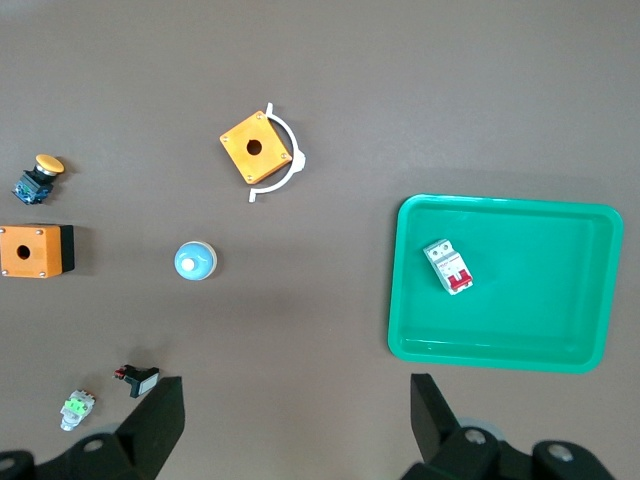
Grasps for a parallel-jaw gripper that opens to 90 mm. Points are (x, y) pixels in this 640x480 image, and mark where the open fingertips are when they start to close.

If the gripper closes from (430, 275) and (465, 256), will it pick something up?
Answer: Yes

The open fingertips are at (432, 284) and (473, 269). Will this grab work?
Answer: Yes

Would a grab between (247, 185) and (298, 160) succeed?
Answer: Yes

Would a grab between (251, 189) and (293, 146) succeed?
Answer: Yes

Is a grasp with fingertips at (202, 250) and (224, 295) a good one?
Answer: No

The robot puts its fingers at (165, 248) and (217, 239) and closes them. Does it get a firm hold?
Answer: No

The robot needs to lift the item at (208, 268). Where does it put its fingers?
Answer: [[187, 236], [210, 281]]

